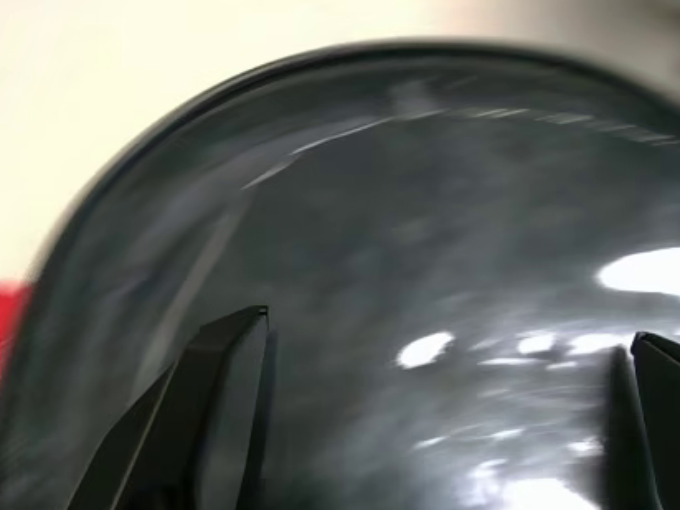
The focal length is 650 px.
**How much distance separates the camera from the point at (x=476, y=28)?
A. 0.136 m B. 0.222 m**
B

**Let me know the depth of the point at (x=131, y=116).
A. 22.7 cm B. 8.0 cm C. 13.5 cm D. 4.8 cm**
A

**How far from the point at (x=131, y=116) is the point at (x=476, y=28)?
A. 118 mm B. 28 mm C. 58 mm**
A

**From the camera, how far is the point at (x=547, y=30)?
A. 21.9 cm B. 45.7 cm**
A

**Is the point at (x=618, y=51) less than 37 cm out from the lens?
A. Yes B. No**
A

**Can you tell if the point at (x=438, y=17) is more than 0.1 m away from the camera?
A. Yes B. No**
A

